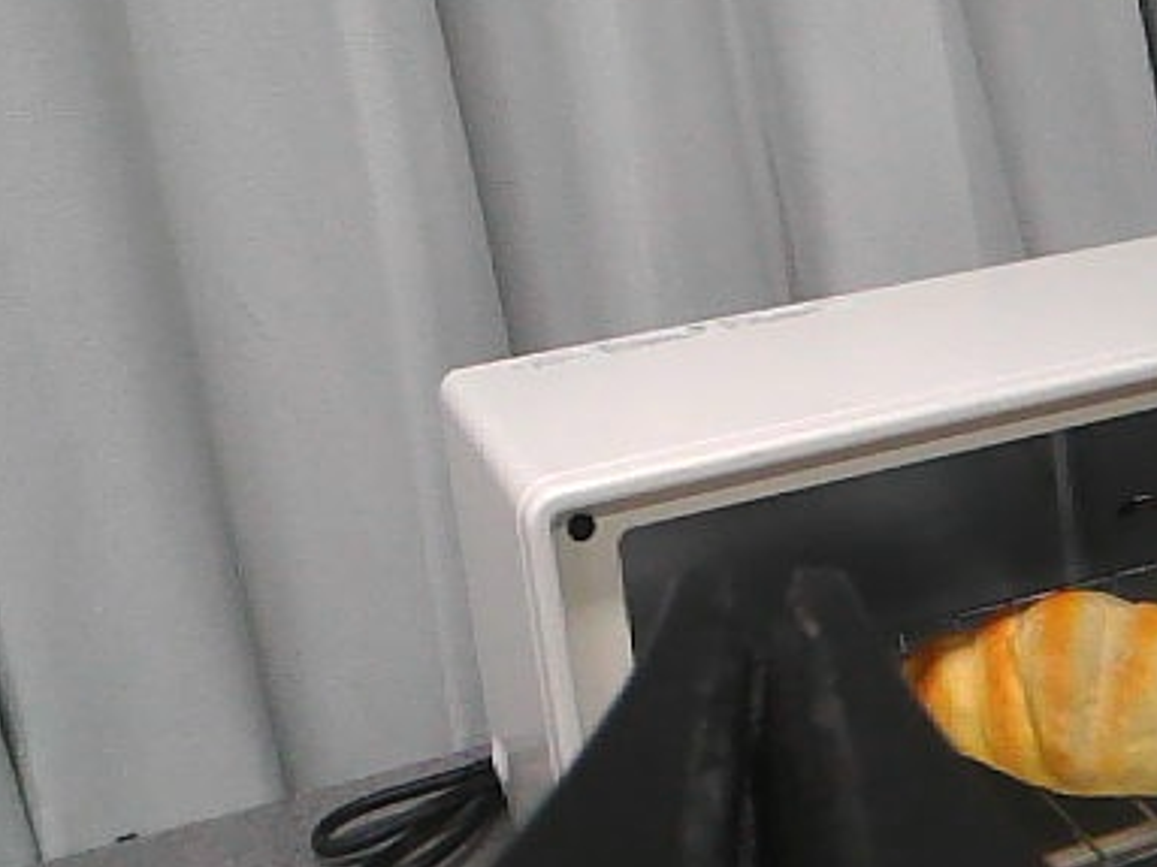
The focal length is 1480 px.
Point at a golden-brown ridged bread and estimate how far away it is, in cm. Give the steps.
Pixel: (1089, 693)
Endpoints: (1143, 605), (1143, 792)
Span in pixels = 792 − 605 = 187 px
True span ≈ 5.6 cm
Distance = focal length × true span / span in pixels = 1480 × 5.6 / 187 = 44.3 cm
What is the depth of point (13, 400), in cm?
64.2
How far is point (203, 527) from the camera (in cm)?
68.4
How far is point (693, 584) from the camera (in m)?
0.106
